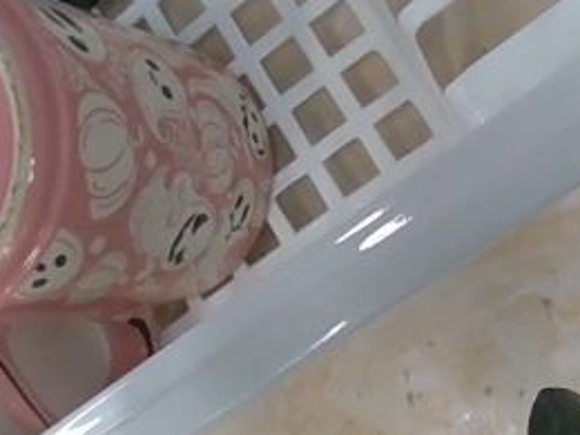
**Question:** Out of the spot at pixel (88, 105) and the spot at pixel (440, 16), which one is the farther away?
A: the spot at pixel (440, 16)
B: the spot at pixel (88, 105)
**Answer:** A: the spot at pixel (440, 16)

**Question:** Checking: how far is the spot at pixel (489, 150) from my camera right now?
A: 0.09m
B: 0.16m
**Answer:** B: 0.16m

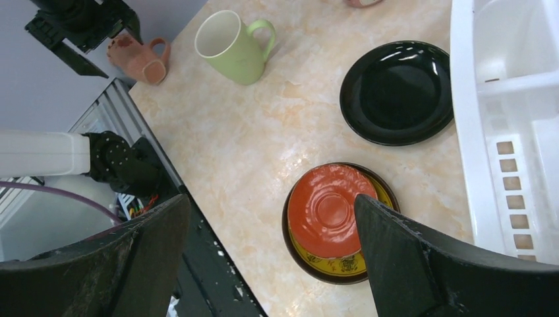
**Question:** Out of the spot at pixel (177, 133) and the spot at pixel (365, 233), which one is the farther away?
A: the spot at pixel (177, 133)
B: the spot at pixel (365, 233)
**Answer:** A: the spot at pixel (177, 133)

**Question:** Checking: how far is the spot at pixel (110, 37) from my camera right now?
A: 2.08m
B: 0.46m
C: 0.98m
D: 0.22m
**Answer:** B: 0.46m

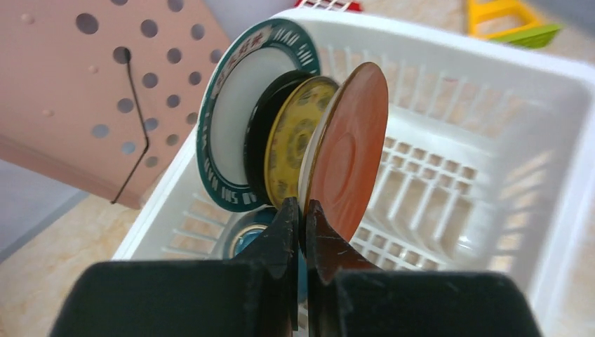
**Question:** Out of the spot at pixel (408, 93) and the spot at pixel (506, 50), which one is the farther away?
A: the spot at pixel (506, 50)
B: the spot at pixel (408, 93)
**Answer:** B: the spot at pixel (408, 93)

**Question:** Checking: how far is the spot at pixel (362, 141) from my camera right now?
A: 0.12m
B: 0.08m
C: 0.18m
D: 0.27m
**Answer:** C: 0.18m

